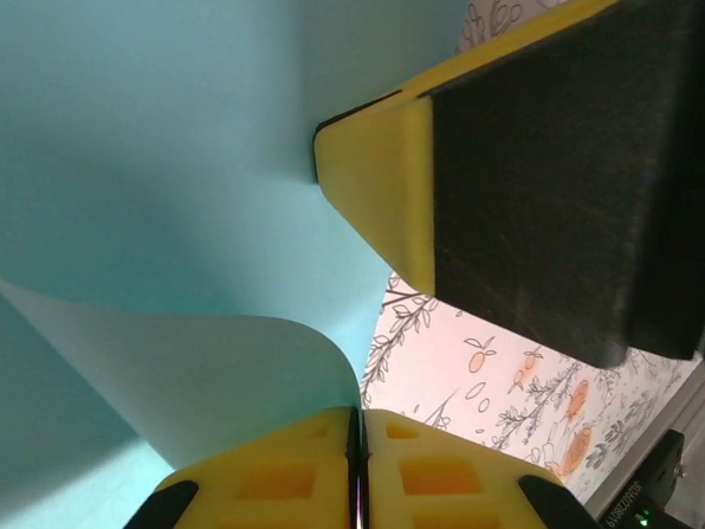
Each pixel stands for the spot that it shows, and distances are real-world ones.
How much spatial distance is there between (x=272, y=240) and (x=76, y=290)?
0.040m

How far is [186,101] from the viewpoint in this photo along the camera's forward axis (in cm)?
8.4

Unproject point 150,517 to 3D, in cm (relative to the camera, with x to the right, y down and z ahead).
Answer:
(-2.5, 3.1, 5.6)

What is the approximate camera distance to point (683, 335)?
0.073 metres

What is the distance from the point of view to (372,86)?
11.0 cm

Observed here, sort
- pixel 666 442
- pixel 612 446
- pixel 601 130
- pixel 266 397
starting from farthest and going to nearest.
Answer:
pixel 666 442 → pixel 612 446 → pixel 266 397 → pixel 601 130

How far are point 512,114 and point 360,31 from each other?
0.185 feet

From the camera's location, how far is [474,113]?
6.6 cm

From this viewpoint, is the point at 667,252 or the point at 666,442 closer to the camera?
the point at 667,252

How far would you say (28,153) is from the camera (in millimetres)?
71

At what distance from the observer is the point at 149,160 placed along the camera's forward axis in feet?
0.270

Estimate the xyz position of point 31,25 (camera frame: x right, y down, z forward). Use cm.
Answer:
(-4.8, -3.6, 6.7)

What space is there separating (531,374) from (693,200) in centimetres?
15.1

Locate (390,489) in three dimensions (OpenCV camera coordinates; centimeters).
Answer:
(0.5, 3.0, 6.1)

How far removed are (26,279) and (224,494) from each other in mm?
48

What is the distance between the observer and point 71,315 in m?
0.080

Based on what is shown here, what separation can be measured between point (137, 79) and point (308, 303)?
6.0 centimetres

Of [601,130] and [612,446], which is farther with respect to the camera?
[612,446]

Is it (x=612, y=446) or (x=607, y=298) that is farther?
(x=612, y=446)

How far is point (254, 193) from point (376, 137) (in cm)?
3.1

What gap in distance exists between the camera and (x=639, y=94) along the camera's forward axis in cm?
5.6

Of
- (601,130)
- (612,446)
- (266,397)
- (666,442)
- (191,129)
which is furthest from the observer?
(666,442)

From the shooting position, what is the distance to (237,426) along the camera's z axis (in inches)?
4.11
